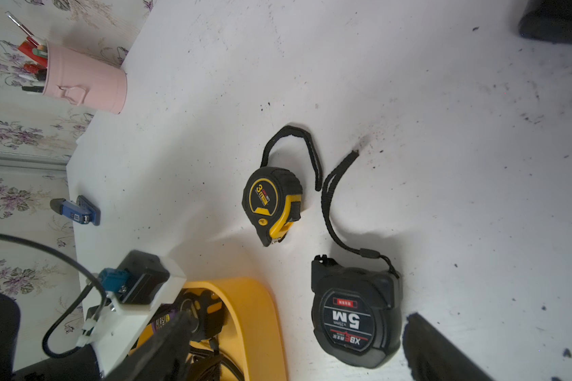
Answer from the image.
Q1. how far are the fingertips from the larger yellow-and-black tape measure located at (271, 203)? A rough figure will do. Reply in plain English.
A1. Distance from the fingertips to the larger yellow-and-black tape measure located at (271, 203): 13 cm.

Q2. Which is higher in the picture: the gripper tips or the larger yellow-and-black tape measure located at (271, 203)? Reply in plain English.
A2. The larger yellow-and-black tape measure located at (271, 203) is higher in the picture.

